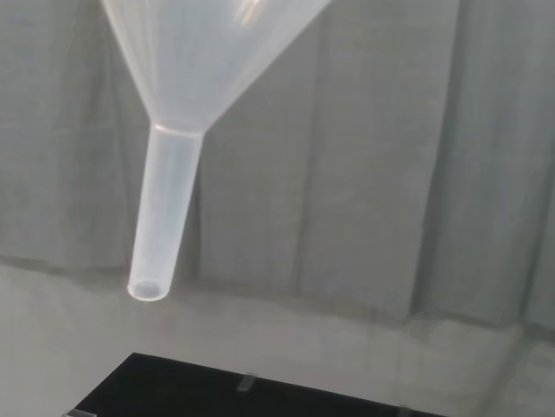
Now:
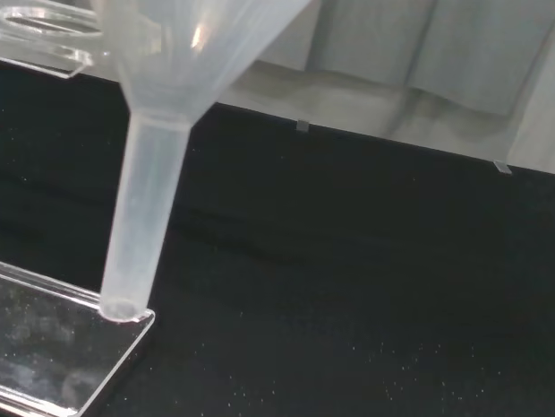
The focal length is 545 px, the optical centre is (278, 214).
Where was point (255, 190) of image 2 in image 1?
out of view
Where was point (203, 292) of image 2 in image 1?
out of view
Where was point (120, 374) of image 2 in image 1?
out of view
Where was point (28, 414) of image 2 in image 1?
out of view
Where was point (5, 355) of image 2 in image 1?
out of view
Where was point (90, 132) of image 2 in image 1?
out of view
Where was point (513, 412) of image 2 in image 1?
out of view
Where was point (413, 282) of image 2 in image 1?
out of view
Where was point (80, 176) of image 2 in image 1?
out of view
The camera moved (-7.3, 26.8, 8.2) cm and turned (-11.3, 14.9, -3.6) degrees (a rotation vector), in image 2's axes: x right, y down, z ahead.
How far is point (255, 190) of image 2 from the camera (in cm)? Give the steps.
Same point in image 1: out of view, so can't triangulate
Depth ≈ 57.6 cm
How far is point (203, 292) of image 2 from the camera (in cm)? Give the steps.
Same point in image 1: out of view, so can't triangulate
Depth ≈ 40.4 cm
